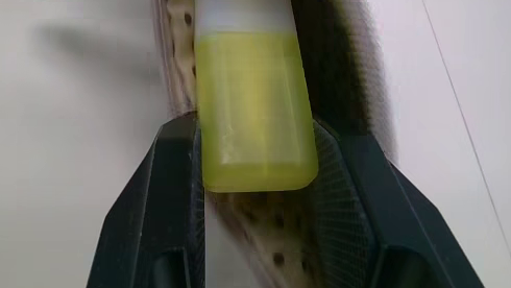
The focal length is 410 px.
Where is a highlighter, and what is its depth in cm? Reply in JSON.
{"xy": [250, 75], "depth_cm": 9.1}
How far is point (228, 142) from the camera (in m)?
0.084
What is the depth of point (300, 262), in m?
0.096
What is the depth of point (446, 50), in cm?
33.0
